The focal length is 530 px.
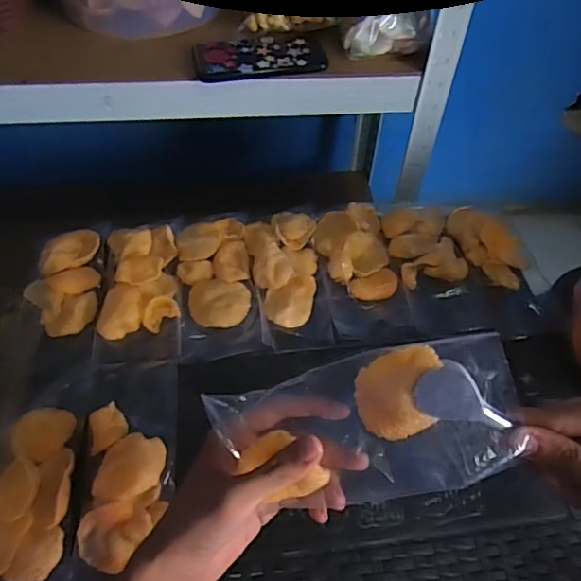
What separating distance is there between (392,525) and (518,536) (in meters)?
0.10

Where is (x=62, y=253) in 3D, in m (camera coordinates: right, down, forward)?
(-0.257, -0.042, 0.603)

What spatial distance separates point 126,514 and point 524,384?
0.39 meters

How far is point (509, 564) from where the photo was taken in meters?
0.43

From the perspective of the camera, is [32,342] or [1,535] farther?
[32,342]

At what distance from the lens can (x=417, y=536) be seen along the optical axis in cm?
45.3

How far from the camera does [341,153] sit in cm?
106.8

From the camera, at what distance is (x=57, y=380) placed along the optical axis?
530 mm

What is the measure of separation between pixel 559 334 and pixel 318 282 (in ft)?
0.83

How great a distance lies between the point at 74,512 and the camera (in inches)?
17.79

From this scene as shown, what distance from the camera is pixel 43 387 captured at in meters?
0.53

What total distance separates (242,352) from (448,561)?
0.26 metres

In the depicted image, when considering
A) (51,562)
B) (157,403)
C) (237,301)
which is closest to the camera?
(51,562)

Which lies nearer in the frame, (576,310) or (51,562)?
(51,562)

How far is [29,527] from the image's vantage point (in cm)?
43.5

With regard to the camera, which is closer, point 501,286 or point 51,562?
point 51,562

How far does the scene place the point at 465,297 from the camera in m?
0.58

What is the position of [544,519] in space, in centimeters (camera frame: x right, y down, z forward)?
(21.9, 19.7, 46.0)

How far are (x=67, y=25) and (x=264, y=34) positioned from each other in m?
0.24

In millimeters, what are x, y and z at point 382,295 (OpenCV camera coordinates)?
(102, 6, 589)

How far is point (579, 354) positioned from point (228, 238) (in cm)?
38.9

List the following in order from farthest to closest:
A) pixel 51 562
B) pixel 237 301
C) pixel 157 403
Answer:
pixel 237 301 → pixel 157 403 → pixel 51 562

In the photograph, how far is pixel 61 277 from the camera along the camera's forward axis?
23.26 inches
